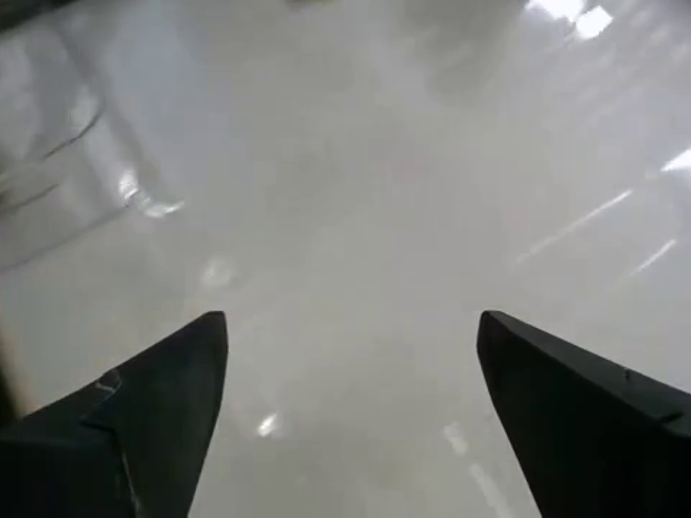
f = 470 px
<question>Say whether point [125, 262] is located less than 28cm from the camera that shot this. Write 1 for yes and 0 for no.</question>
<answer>0</answer>
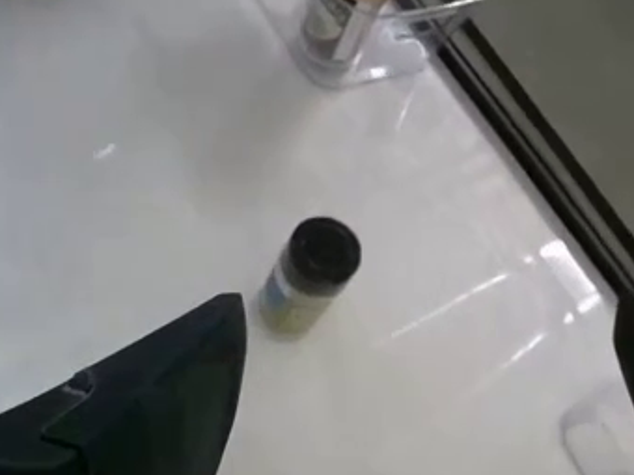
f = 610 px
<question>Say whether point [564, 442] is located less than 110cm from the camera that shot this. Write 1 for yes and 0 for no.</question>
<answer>1</answer>
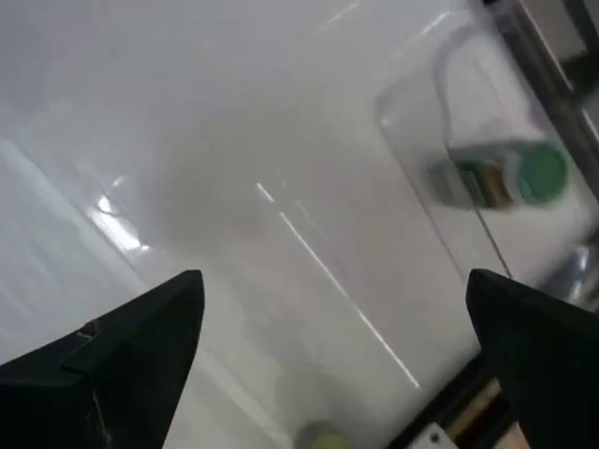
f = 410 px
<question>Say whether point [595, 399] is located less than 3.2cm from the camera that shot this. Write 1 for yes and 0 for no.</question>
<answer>0</answer>
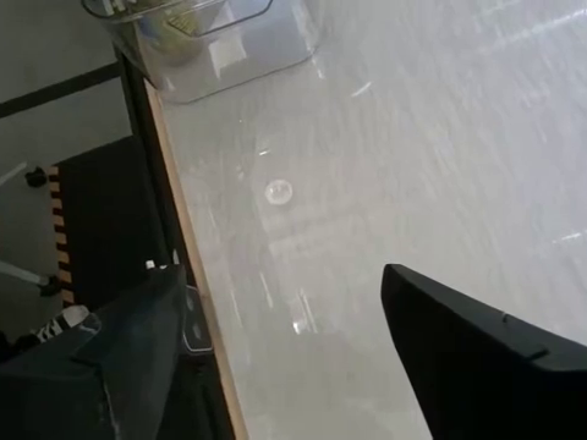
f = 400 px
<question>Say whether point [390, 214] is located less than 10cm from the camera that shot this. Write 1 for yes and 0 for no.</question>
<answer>0</answer>
